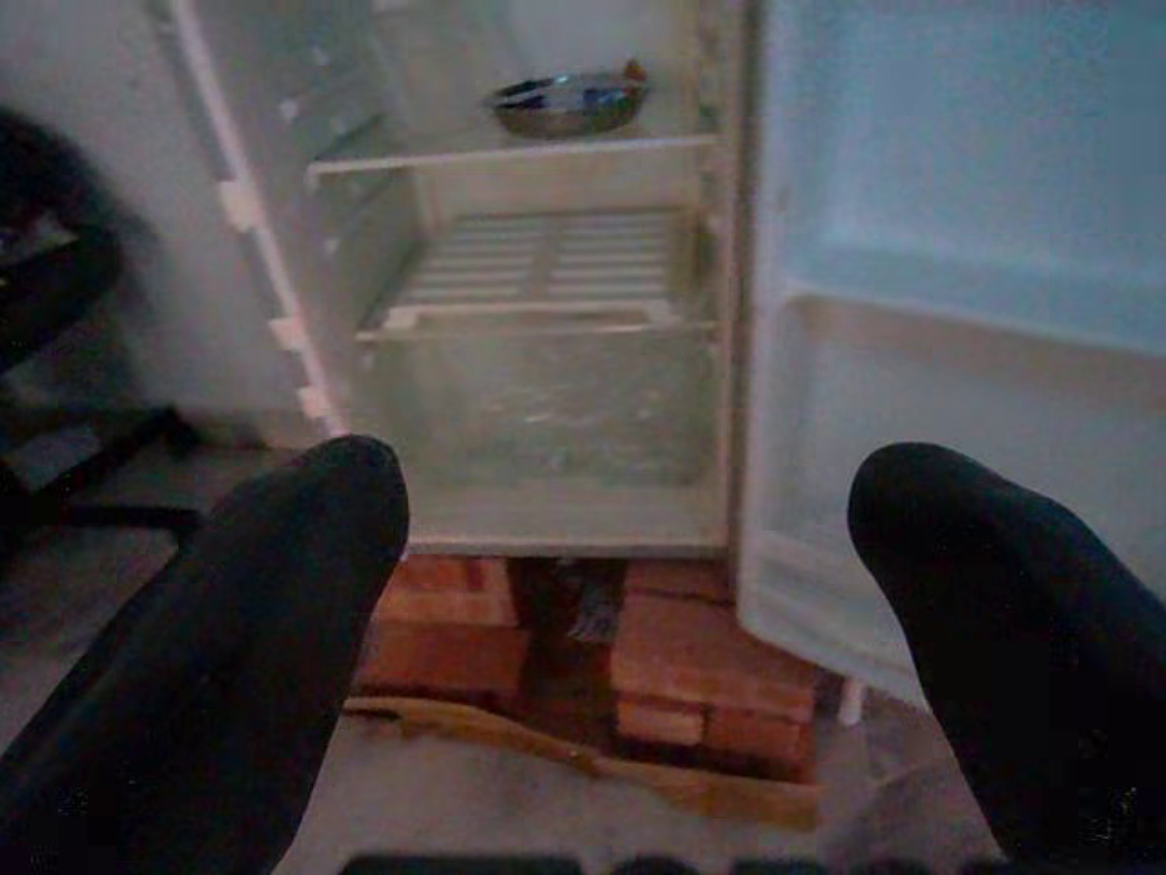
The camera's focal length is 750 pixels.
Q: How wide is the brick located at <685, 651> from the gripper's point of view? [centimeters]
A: Just about 10.1 centimeters.
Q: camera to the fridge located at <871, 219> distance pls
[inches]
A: I'd estimate 18.6 inches.
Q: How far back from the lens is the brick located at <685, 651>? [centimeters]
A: About 76.3 centimeters from the camera.
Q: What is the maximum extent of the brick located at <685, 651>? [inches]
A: 8.0 inches.
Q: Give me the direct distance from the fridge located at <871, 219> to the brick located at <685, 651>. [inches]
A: They're about 18.4 inches apart.
